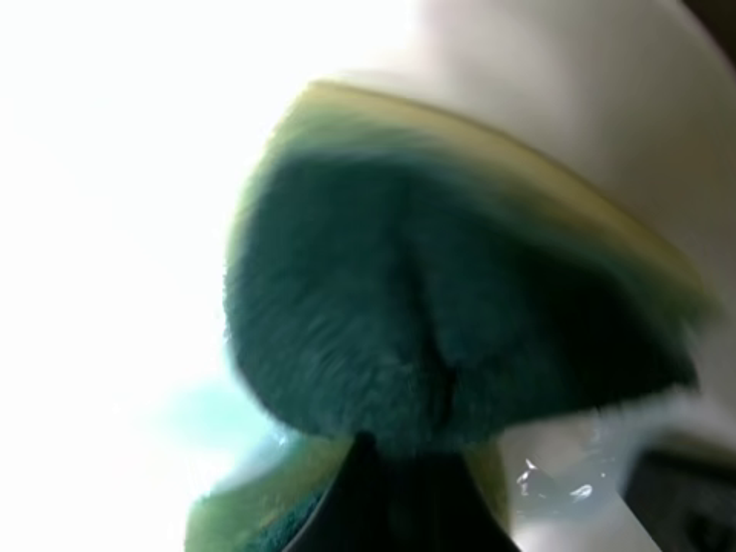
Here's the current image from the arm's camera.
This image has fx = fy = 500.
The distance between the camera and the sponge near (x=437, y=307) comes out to 9.8 centimetres.
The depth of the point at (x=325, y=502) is 6.6 centimetres.
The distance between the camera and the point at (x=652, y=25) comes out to 8.4 centimetres.
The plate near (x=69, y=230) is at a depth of 8.9 centimetres.
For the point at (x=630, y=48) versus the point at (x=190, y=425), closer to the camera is the point at (x=630, y=48).
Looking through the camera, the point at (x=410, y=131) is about 9.2 centimetres away.
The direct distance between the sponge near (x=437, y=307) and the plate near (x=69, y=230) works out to 6.7 centimetres.
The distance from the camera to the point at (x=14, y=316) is 9.5 centimetres.
